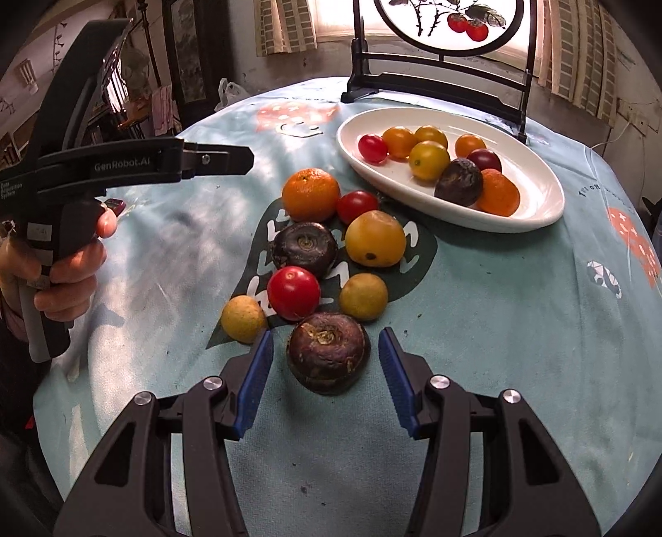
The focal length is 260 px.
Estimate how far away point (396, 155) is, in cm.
23.6
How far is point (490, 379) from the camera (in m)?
0.110
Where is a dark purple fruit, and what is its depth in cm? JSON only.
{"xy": [328, 358], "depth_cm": 11.0}
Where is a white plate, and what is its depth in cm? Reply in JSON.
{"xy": [533, 181], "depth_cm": 20.8}
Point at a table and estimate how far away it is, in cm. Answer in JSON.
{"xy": [516, 330], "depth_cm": 12.5}
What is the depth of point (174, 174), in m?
0.087
